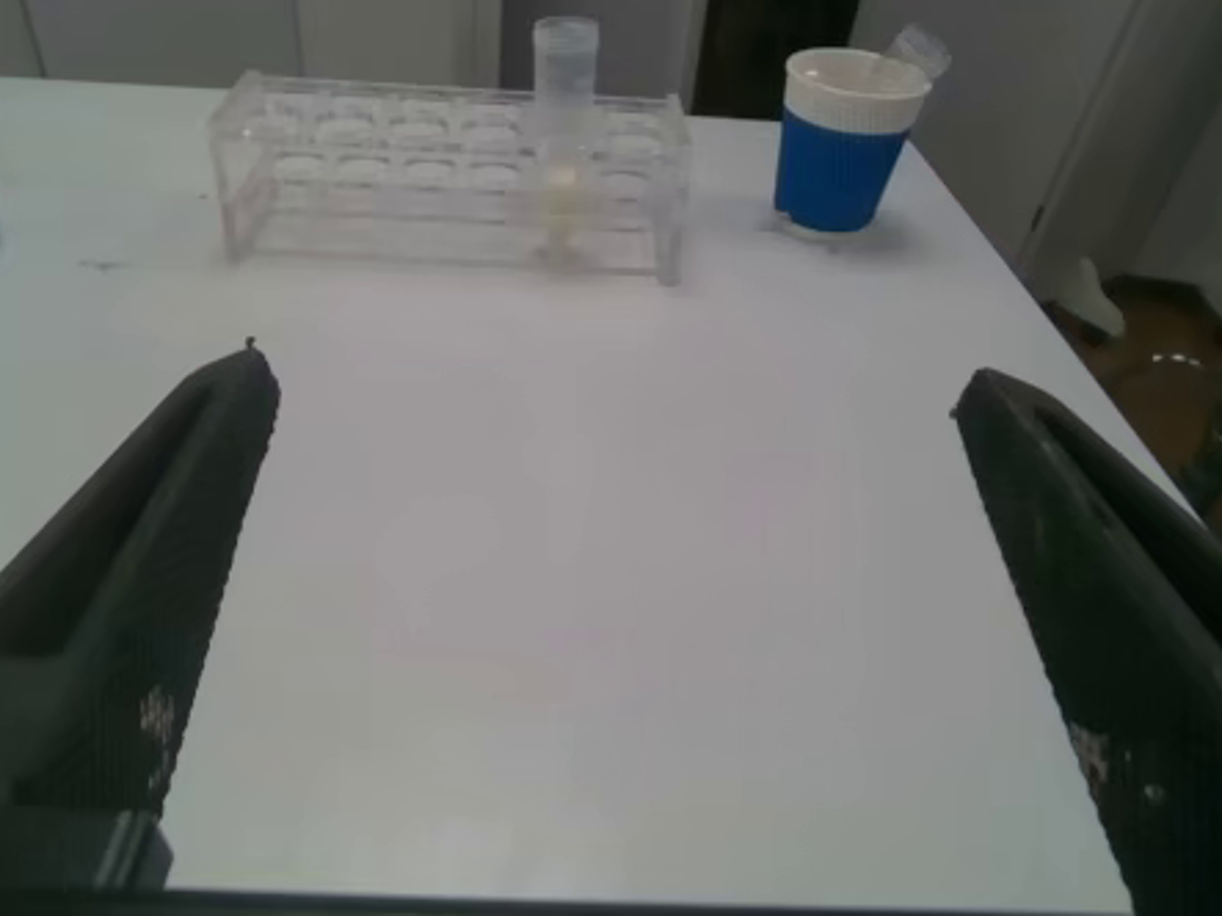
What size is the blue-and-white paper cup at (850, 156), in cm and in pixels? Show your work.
Physical span ≈ 10.0 cm
Endpoints: (844, 230), (861, 51)
Span in the image = √((861 - 844)² + (230 - 51)²) = 180 px
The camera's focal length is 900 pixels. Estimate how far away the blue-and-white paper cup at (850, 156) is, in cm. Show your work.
Distance from the camera = focal length × physical span / span in the image = 900 × 10.0 / 180 = 50.0 cm
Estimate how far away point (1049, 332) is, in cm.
45.9
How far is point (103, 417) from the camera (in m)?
0.373
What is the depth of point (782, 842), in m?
0.254
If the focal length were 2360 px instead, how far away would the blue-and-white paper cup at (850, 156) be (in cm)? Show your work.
Distance from the camera = focal length × physical span / span in the image = 2360 × 10.0 / 180 = 131.1 cm
